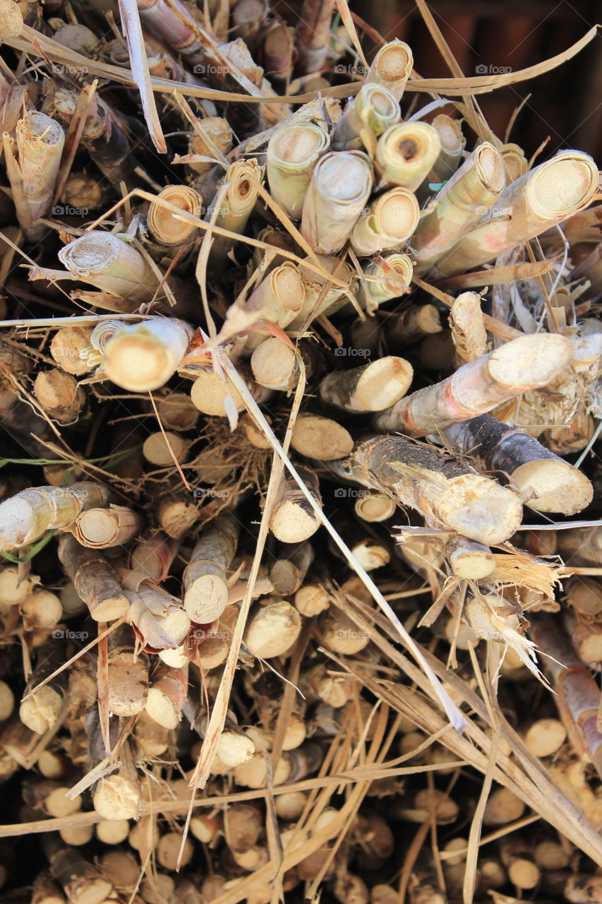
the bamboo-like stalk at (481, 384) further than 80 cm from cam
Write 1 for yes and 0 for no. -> 0
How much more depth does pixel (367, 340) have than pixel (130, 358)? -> 22.4 cm
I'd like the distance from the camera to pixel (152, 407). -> 62.6 cm
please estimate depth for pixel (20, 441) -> 64.6 cm
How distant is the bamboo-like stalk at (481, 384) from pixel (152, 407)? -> 24.9 cm
